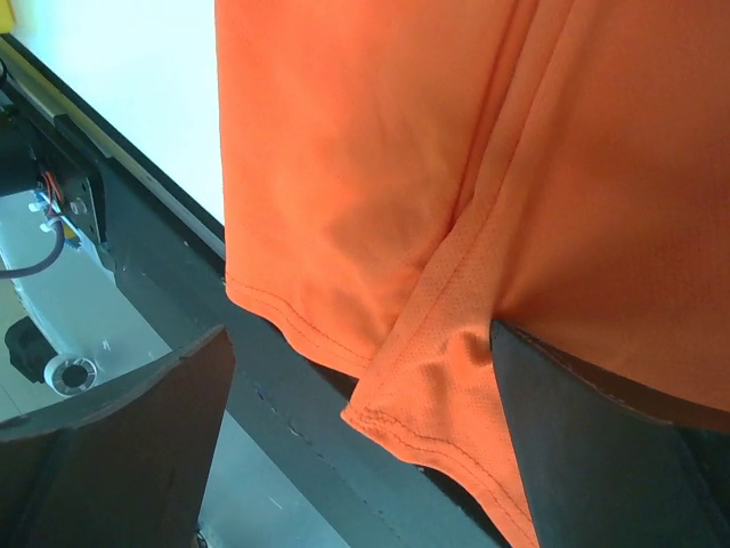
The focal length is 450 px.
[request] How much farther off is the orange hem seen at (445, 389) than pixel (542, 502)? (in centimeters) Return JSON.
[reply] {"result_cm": 5.0}
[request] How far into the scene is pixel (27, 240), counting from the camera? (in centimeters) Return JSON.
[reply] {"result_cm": 49.8}
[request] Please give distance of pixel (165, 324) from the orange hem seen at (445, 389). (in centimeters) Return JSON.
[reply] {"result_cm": 25.8}
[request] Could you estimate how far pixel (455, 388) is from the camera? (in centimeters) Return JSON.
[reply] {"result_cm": 15.8}
